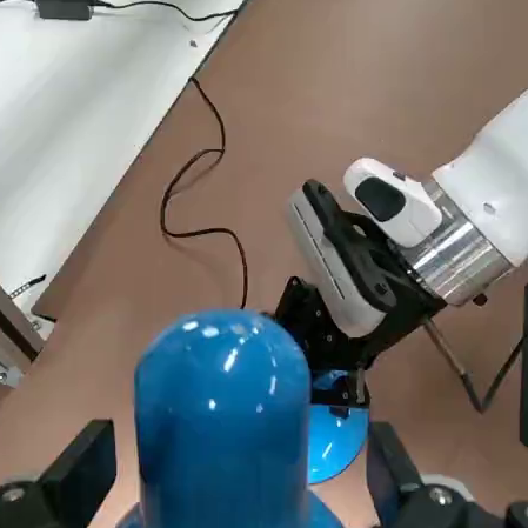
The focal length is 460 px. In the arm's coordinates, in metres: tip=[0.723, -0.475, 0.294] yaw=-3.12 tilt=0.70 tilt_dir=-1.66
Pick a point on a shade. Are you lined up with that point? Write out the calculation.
Shade: at (221, 423)
Where the gripper would land if lowered straight down: (243, 430)
Gap right in the picture ≈ -0.006 m
Gap up in the picture ≈ -0.008 m
Picture right, in the arm's axes = (cos(yaw), sin(yaw)) = (cos(-3.12), sin(-3.12)) = (-1.000, -0.022)
Picture up, in the arm's axes = (-sin(yaw), cos(yaw)) = (0.022, -1.000)
Move = gap right × picture right + gap up × picture up = -0.006 × (-1.000, -0.022) + (-0.008) × (0.022, -1.000) = (0.006, 0.008) m
New position = tip + move = (0.723, -0.475) + (0.006, 0.008) = (0.729, -0.467) m
Distance to move = √(0.006² + 0.008²) = 0.010 m
Lined up (within 0.02 m)? 0.010 < 0.02, so yes
